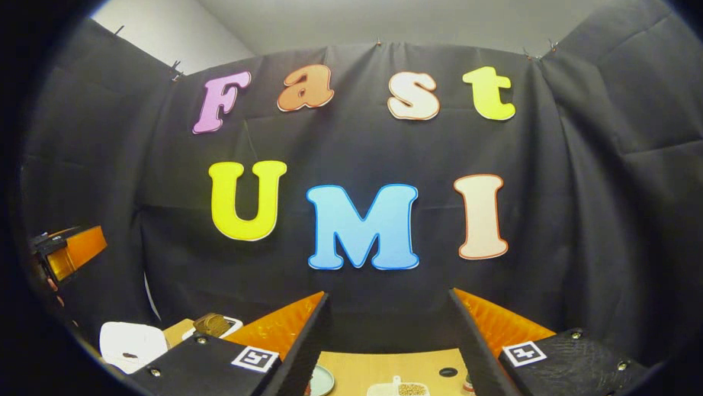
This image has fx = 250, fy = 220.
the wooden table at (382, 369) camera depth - 0.556 m.
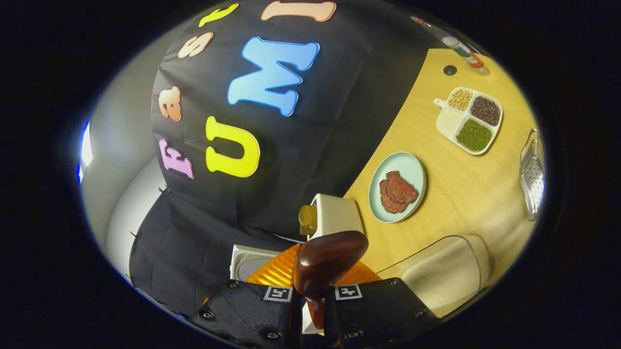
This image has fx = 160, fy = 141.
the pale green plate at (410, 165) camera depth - 0.351 m.
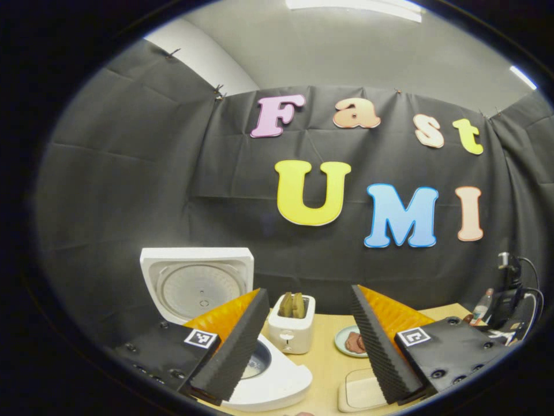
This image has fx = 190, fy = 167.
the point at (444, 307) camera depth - 0.511 m.
